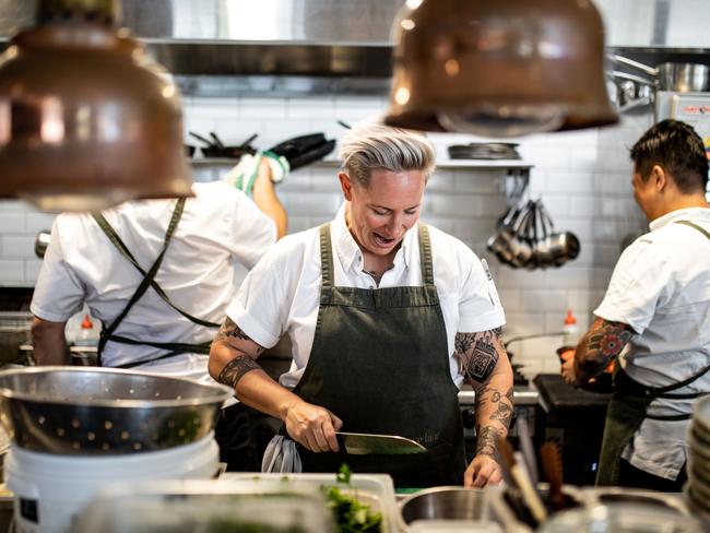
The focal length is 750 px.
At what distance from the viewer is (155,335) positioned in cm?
317

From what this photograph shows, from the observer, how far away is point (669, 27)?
338cm

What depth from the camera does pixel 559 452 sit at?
3.82 metres

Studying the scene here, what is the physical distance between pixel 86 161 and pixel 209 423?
649mm

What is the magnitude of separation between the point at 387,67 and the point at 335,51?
37cm

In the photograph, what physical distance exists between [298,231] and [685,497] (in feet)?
11.2

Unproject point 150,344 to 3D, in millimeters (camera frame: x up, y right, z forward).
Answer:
(-328, -861, 3148)

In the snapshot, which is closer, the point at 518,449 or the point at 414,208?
the point at 414,208

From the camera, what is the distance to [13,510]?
66.2 inches

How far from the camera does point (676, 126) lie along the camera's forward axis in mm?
2973

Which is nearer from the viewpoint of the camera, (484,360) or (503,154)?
(484,360)

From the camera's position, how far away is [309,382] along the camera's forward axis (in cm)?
235

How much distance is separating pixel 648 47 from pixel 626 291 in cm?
145

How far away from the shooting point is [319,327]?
236 centimetres

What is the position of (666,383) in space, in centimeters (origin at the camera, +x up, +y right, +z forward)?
(-45, 119, 287)

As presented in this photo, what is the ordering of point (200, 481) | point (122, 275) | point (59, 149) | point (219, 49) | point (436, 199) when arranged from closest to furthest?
1. point (59, 149)
2. point (200, 481)
3. point (122, 275)
4. point (219, 49)
5. point (436, 199)

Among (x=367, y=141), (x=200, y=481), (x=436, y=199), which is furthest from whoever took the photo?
(x=436, y=199)

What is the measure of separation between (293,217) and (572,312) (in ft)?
6.14

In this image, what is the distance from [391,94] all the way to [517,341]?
3736 millimetres

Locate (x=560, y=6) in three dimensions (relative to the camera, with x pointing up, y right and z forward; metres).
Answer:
(0.38, 0.30, 1.09)

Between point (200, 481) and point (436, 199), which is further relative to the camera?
point (436, 199)

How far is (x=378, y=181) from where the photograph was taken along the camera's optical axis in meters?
2.27

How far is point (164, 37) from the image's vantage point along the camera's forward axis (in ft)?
11.4
